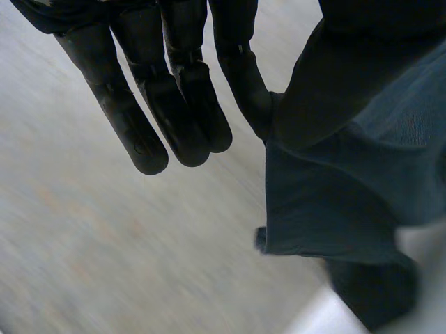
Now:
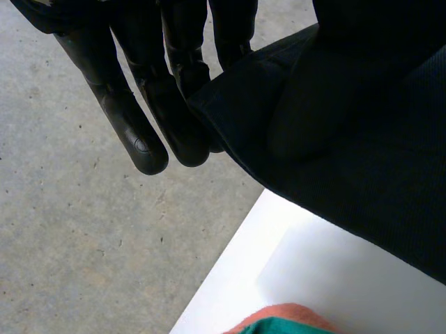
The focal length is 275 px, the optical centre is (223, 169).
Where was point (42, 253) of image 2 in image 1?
[163, 312]
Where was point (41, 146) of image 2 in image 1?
[175, 233]
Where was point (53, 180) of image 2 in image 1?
[179, 259]
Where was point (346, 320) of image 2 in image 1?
out of view
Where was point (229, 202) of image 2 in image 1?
[303, 296]
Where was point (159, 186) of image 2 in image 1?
[251, 275]
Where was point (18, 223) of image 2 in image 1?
[152, 286]
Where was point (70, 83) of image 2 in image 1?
[200, 189]
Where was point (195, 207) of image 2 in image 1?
[276, 296]
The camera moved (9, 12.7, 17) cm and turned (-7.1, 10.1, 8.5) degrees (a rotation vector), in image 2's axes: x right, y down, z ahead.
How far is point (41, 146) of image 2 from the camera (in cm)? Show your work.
In image 1: (175, 233)
Lens distortion: small
Corrected for the turn = (175, 233) rotated by (7.1, -10.1, -8.5) degrees = (133, 210)
Disparity in x = 133 − 41 = 92 px
Pixels from centre = 133 − 223 = -90 px
Depth = (focal length × move right − pixels from centre × move ahead) ÷ disparity = (275 × 9 − (-90) × 17) ÷ 92 = (2475 − (-1530)) ÷ 92 = 4005 ÷ 92 = 43.5 cm
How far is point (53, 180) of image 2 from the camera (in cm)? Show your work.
In image 1: (179, 259)
Lens distortion: small
Corrected for the turn = (179, 259) rotated by (7.1, -10.1, -8.5) degrees = (142, 234)
Disparity in x = 142 − 53 = 89 px
Pixels from centre = 142 − 223 = -81 px
Depth = (focal length × move right − pixels from centre × move ahead) ÷ disparity = (275 × 9 − (-81) × 17) ÷ 89 = (2475 − (-1377)) ÷ 89 = 3852 ÷ 89 = 43.3 cm
